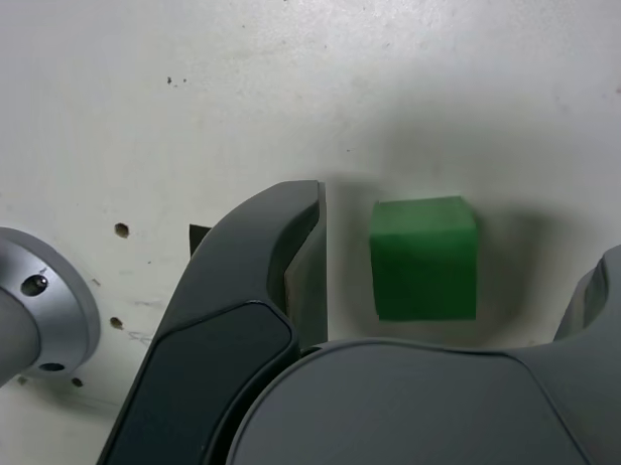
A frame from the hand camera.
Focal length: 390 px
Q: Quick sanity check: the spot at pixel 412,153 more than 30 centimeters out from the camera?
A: nope
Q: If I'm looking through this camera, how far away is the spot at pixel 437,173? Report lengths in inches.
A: Depth: 7.0 inches.
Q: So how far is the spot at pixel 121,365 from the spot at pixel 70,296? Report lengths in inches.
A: approx 2.5 inches
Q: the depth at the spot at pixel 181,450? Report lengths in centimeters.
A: It's 5.5 centimeters away.
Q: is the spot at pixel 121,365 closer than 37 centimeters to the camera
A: yep
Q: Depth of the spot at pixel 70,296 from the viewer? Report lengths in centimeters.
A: 23.2 centimeters, roughly.
